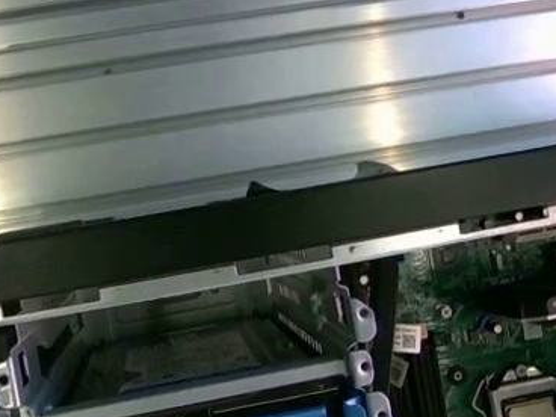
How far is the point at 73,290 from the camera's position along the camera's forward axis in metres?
0.184

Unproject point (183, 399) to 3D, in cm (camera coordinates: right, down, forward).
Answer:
(-3.3, 6.6, 20.4)

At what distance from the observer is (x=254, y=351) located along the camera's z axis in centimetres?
27.4

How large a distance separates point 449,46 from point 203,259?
27.6cm

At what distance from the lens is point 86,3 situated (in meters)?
0.349

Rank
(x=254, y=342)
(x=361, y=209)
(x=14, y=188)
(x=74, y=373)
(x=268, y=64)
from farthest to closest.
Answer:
(x=268, y=64) → (x=14, y=188) → (x=254, y=342) → (x=74, y=373) → (x=361, y=209)

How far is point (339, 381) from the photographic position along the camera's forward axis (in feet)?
0.709

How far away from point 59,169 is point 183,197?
7.6 centimetres

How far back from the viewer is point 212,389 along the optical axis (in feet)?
0.678

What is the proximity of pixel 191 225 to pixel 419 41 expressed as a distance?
0.262 metres

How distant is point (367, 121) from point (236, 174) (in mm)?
90

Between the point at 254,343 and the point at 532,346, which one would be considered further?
the point at 532,346

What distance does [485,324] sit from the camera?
37.4cm

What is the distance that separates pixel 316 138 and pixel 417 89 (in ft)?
0.239

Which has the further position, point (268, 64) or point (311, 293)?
point (268, 64)

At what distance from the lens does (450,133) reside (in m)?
0.395

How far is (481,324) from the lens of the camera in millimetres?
370

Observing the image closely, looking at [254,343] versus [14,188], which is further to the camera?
[14,188]

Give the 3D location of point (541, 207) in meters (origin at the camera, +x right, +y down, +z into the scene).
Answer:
(0.087, 0.000, 0.212)

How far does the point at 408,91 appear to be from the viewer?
390mm

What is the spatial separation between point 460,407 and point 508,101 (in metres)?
0.193

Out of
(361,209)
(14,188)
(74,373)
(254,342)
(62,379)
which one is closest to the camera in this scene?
(361,209)

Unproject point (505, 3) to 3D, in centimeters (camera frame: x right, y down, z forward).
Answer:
(14.6, -13.3, 40.4)
